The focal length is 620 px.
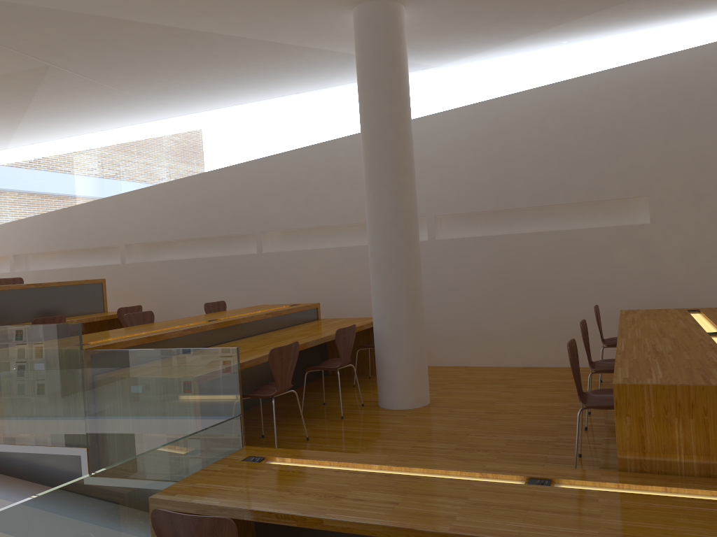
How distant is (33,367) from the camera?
12.8 ft

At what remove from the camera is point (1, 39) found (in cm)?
564

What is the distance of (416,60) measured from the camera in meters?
6.45

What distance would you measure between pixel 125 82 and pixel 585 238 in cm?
515

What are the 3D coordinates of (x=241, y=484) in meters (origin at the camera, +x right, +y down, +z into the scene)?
(-0.53, 0.98, 2.82)

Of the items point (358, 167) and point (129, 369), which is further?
point (358, 167)

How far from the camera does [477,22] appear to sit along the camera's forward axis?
5.47 metres

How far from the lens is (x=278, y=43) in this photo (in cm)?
592

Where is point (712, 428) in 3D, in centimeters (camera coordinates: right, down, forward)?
(145, 66, 254)

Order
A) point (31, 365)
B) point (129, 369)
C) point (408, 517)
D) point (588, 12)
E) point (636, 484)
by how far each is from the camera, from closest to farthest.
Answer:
point (408, 517), point (636, 484), point (129, 369), point (31, 365), point (588, 12)

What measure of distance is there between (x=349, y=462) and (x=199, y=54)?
4621 mm

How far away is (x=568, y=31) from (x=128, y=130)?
5830mm

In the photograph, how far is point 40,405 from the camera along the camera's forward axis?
3.91 meters

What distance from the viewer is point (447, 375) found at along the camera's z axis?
6.21 m

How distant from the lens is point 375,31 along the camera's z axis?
492 centimetres

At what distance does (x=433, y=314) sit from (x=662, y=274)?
2.30 meters

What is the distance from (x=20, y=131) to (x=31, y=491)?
598 centimetres

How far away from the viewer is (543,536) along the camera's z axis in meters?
2.11

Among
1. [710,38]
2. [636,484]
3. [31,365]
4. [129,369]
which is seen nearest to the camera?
[636,484]

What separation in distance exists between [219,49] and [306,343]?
10.2ft

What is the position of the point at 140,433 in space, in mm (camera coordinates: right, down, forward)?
(-1286, 972, 3661)

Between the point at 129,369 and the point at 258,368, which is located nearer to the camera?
the point at 129,369

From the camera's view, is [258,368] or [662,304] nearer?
[258,368]
